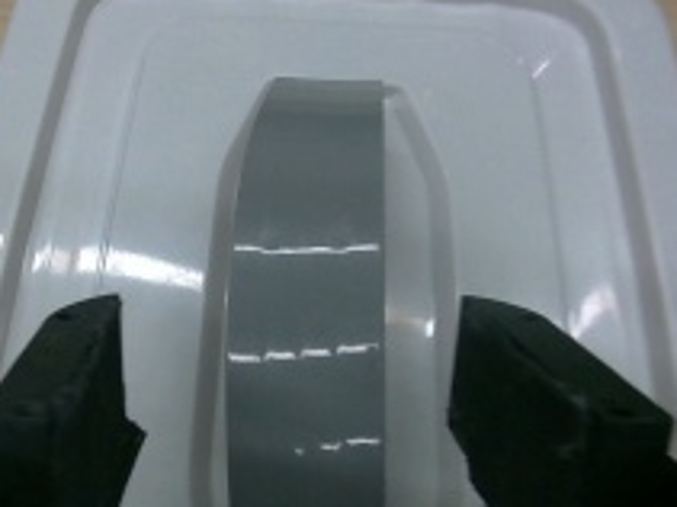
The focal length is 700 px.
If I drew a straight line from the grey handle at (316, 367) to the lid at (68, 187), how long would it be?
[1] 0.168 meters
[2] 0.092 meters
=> [2]
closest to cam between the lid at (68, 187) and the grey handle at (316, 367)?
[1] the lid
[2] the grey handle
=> [2]
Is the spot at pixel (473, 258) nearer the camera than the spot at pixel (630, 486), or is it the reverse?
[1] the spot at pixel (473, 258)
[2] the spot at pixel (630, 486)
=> [2]
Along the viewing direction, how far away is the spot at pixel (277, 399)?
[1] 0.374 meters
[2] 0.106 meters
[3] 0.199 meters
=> [2]
